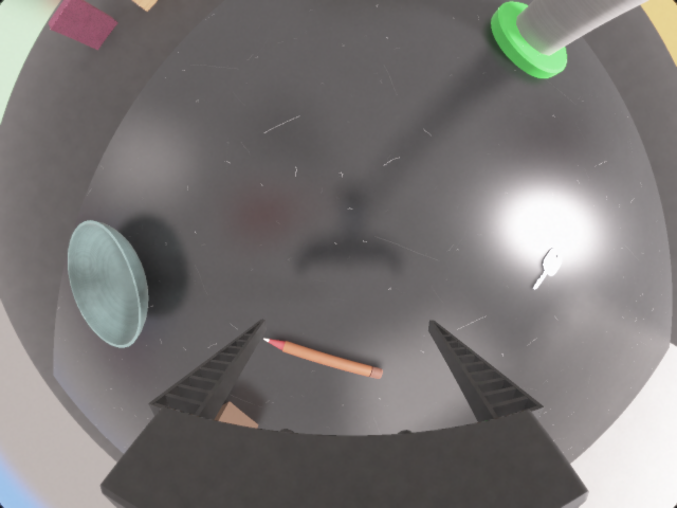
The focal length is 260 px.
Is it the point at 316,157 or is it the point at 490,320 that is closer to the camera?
the point at 316,157

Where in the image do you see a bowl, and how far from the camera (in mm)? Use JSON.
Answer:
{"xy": [108, 283], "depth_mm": 228}

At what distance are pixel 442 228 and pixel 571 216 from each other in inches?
6.23

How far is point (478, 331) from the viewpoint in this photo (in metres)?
0.223

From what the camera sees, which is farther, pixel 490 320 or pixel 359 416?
pixel 359 416

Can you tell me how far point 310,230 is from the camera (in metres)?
0.210

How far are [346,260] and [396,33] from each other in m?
0.210

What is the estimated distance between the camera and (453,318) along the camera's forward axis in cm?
22.1

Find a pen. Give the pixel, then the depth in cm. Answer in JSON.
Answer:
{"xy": [327, 359], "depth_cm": 22.4}

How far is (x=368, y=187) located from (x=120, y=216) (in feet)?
0.869

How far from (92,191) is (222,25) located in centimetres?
24.0

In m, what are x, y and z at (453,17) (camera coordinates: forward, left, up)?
(0.160, -0.110, 0.227)

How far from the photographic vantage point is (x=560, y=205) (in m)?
0.193

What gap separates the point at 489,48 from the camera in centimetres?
16.5

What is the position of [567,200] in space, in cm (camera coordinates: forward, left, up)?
(19.1, -23.4, 5.5)

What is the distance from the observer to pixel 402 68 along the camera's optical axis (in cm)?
17.7

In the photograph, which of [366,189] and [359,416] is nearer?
[366,189]

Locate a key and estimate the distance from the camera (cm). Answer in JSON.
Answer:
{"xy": [549, 265], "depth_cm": 20.3}

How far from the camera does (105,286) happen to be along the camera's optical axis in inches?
8.93

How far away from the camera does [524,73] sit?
0.549ft
